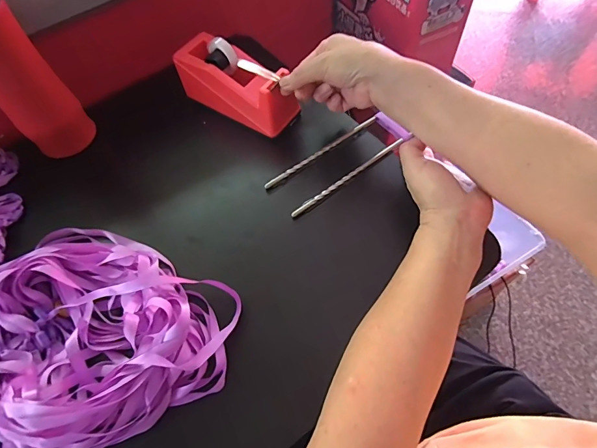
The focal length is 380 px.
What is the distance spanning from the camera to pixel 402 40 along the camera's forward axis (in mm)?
568

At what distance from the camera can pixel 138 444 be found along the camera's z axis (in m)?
1.080

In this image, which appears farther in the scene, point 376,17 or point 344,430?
point 376,17

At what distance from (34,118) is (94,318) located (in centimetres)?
25.0

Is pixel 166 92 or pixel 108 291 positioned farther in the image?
pixel 166 92

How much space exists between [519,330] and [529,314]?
0.197 feet

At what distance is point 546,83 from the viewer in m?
1.703

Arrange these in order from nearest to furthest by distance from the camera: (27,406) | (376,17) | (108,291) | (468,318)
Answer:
(27,406) < (108,291) < (376,17) < (468,318)

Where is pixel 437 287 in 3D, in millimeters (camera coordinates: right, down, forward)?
(110, 50, 297)

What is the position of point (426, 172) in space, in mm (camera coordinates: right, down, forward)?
(119, -48, 350)

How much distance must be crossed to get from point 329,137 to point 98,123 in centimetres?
31.1

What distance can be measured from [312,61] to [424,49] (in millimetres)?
261

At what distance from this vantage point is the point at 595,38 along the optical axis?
189.3 cm

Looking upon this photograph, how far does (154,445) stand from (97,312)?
984 millimetres

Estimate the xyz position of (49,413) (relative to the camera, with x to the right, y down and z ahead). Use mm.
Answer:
(-185, 141, 278)

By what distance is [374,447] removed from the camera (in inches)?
9.60

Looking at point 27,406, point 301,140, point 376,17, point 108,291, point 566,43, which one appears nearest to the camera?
point 27,406

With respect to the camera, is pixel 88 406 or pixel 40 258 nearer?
pixel 88 406

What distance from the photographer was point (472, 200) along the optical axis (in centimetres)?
33.7

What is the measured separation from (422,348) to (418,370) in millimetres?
17

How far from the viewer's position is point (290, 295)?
96.0 centimetres

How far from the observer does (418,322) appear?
0.933 feet

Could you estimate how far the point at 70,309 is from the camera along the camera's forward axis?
352mm
